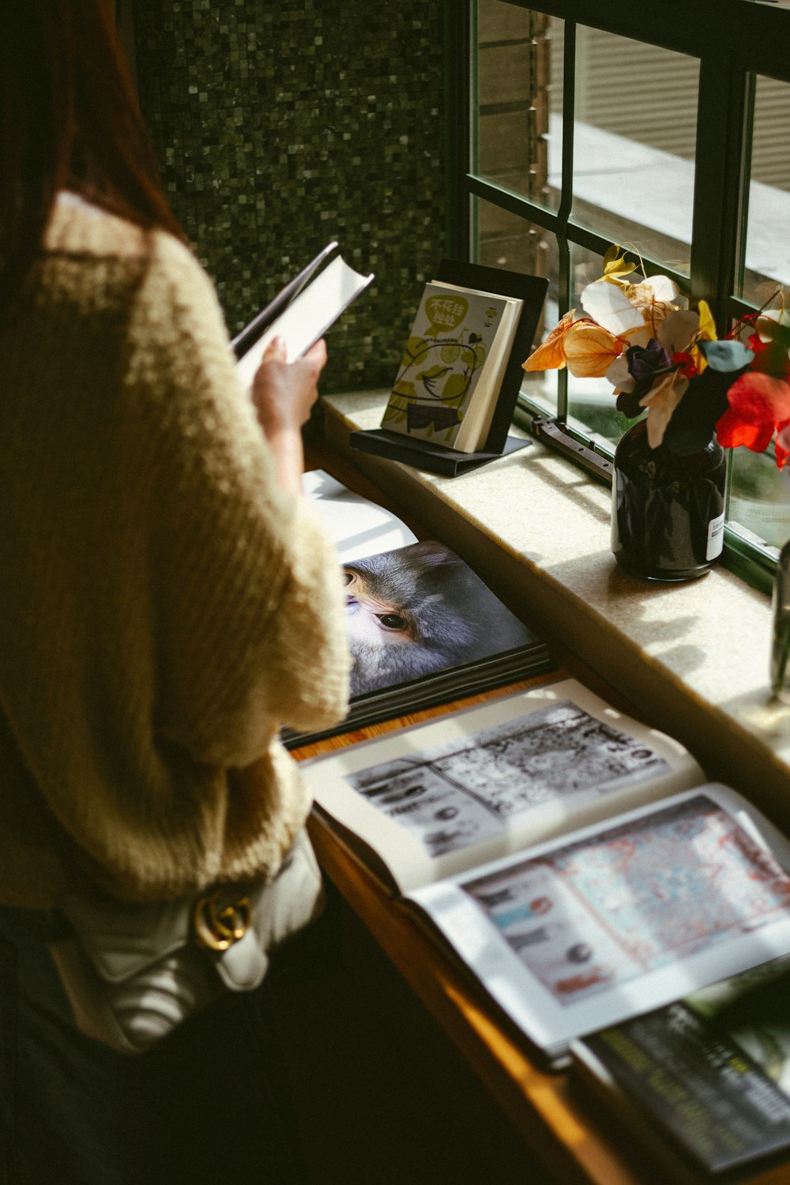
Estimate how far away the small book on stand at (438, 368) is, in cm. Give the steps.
Endpoints: (478, 265), (433, 473)
Real size ≈ 29.6 cm
Apparent size = √((478 − 433)² + (473 − 265)²) = 213 px
Focal length ≈ 1170 px
Depth = focal length × real size ÷ apparent size = 1170 × 29.6 ÷ 213 = 162.6 cm
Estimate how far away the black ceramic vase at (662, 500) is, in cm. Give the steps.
Endpoints: (644, 420), (644, 577)
Real size ≈ 17.0 cm
Apparent size = 577 − 420 = 157 px
Depth = focal length × real size ÷ apparent size = 1170 × 17.0 ÷ 157 = 126.7 cm
